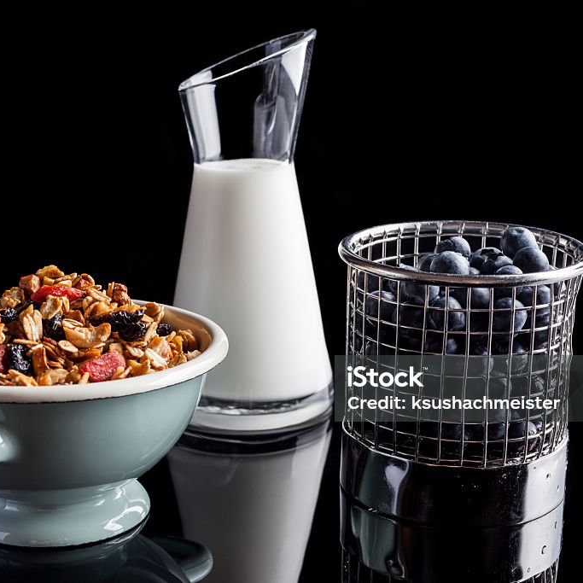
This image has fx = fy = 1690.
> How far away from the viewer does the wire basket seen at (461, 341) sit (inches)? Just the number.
25.5
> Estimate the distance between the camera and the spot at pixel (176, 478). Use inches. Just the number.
27.5
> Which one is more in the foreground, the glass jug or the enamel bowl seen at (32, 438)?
enamel bowl
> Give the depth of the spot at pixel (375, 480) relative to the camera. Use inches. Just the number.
26.2
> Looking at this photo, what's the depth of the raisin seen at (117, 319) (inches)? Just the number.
25.4
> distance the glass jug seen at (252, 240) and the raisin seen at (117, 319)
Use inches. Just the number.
3.9
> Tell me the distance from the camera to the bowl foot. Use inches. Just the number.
24.8
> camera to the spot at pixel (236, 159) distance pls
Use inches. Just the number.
28.6
